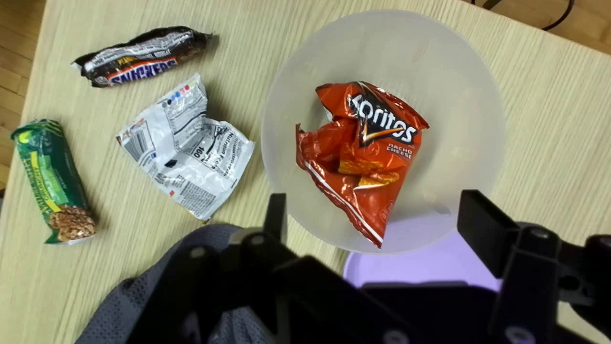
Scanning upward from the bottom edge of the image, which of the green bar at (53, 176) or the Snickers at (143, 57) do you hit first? the green bar
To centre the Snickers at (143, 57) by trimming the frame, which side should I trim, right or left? right
